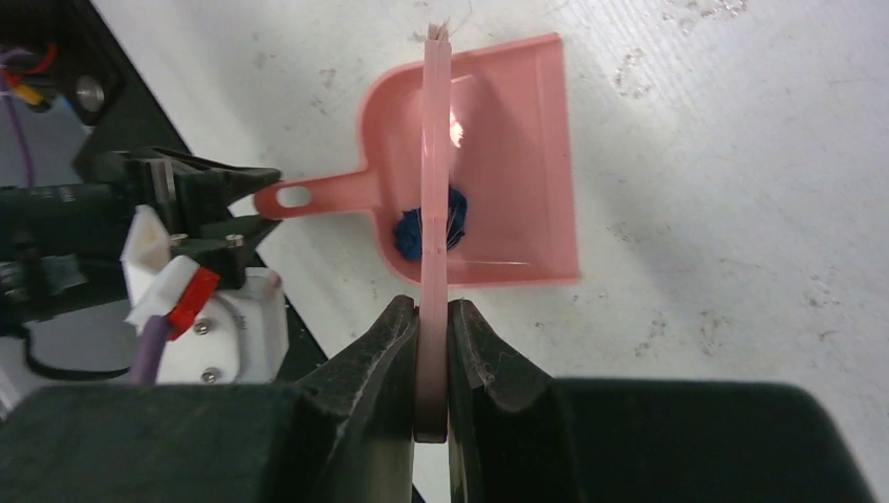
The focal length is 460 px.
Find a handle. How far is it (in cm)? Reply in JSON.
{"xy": [341, 193], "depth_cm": 31.2}
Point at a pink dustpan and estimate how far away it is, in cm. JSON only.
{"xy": [517, 248], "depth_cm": 29.5}
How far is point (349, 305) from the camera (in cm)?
36.1
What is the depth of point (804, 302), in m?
0.24
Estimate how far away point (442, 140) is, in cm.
16.7
